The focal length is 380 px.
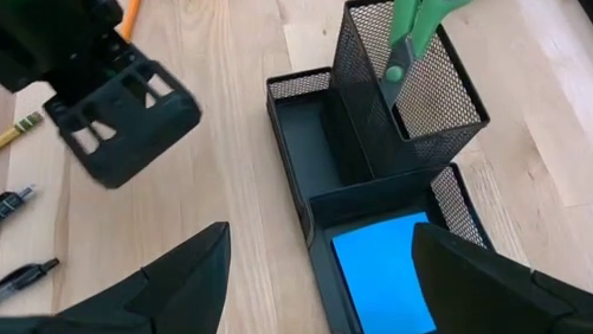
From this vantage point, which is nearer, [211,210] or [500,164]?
[211,210]

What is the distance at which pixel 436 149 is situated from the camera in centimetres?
22.5

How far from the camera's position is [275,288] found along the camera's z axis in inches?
10.40

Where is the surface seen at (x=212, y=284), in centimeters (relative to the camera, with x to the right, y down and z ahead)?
(-1.9, 2.7, 8.6)

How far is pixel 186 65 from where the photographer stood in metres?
0.333

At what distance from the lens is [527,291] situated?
0.066 meters

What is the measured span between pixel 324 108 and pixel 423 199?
0.107 meters

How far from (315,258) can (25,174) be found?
0.753 feet

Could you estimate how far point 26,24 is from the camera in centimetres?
15.2

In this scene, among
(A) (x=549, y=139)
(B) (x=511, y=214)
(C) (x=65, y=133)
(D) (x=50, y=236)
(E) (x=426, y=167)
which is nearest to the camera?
(C) (x=65, y=133)

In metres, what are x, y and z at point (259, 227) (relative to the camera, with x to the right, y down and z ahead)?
(-0.027, 0.045, 0.281)

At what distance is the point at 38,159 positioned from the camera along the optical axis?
289 millimetres

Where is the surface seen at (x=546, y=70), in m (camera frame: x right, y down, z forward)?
(0.228, -0.088, 0.355)

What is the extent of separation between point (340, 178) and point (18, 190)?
24.5 centimetres

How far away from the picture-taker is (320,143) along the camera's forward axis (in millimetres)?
309

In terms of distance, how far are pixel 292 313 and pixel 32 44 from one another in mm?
213

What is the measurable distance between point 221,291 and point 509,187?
0.283 metres

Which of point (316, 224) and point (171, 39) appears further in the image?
point (171, 39)

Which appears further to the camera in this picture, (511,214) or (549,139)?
(549,139)

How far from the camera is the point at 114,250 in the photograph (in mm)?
266

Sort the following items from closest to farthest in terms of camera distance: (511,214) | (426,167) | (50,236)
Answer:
(426,167)
(50,236)
(511,214)

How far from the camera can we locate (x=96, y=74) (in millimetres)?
176
